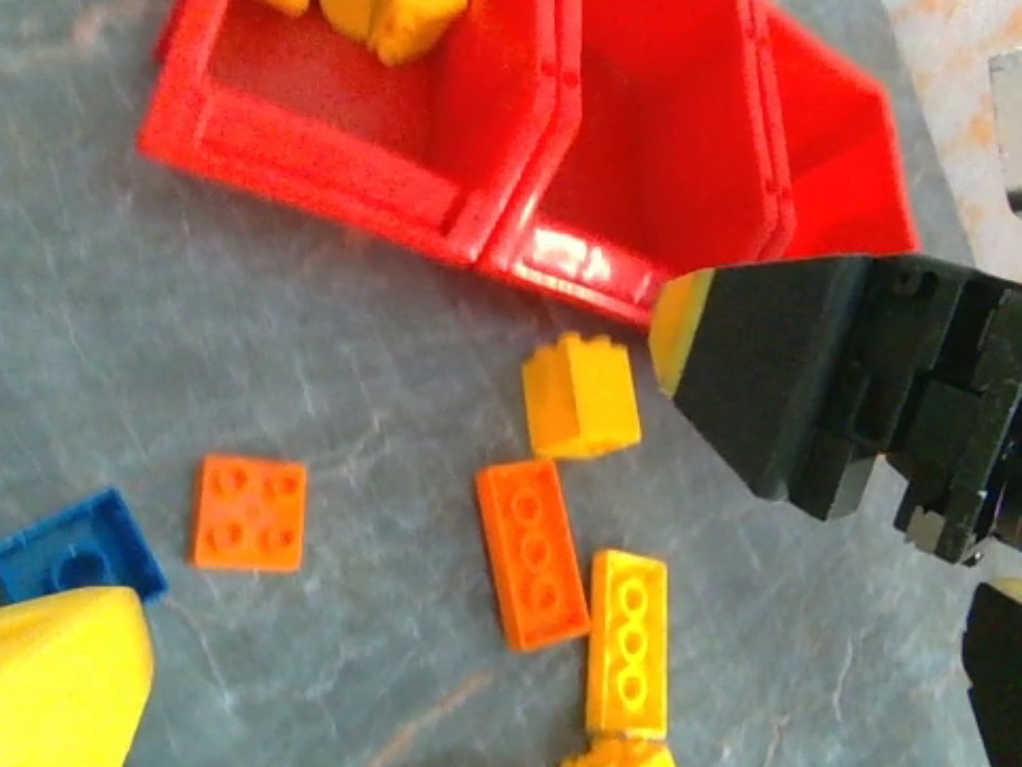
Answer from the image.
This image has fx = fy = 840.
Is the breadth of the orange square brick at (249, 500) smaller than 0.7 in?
nope

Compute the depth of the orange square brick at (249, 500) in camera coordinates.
~0.251 m

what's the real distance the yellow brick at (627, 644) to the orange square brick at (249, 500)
~0.158 m

